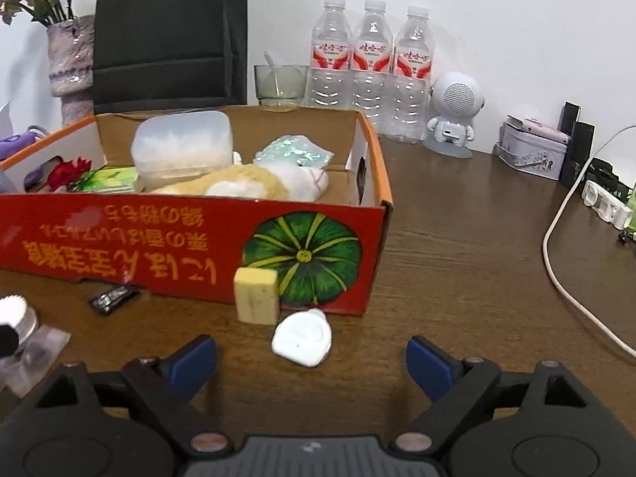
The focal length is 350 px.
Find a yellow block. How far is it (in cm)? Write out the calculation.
Location: (255, 287)
Edges: (234, 296), (278, 296)
Apparent span = 278 − 234 = 44 px
Real span ≈ 2.3 cm
Distance from the camera = focal length × real span / apparent span = 350 × 2.3 / 44 = 18.3 cm
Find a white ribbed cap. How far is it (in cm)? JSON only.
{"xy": [331, 1], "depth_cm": 42.5}
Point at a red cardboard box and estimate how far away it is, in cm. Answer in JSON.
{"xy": [177, 246], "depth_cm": 17.4}
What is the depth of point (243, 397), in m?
0.149
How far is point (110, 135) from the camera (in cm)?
36.1
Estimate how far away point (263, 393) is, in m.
0.152
